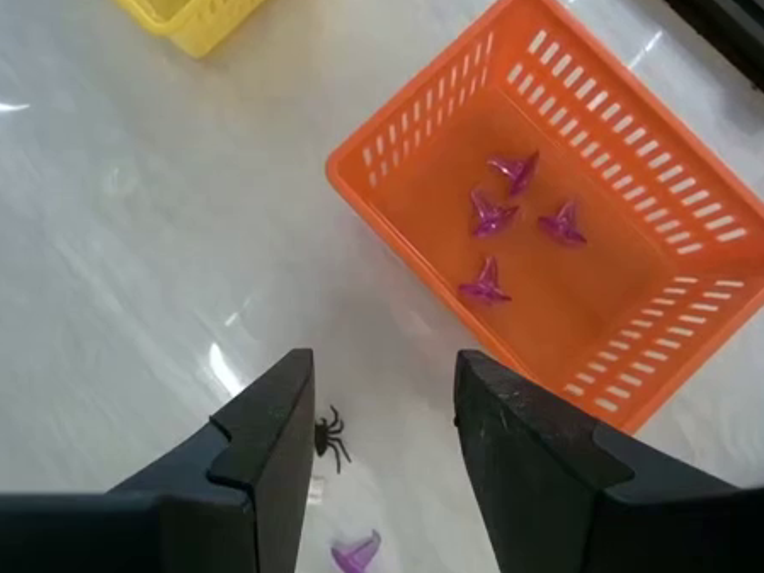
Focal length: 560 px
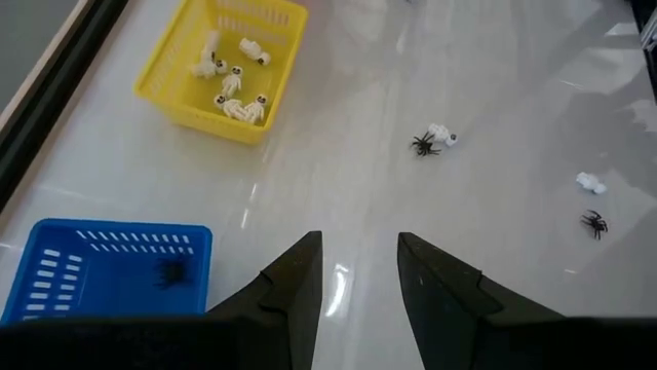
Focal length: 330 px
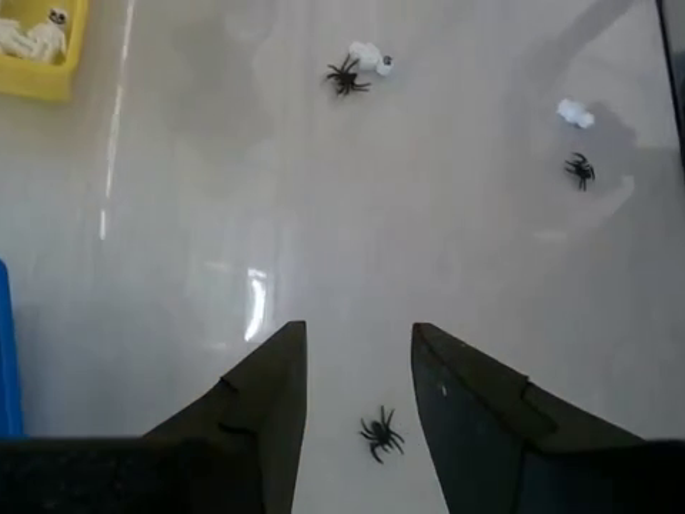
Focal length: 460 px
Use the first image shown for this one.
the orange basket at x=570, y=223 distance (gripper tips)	185 millimeters
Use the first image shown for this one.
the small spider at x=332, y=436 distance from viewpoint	259 millimeters
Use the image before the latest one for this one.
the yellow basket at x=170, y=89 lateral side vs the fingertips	Left
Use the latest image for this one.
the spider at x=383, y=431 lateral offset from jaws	30 millimeters right
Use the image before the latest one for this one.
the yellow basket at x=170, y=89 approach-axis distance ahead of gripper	225 millimeters
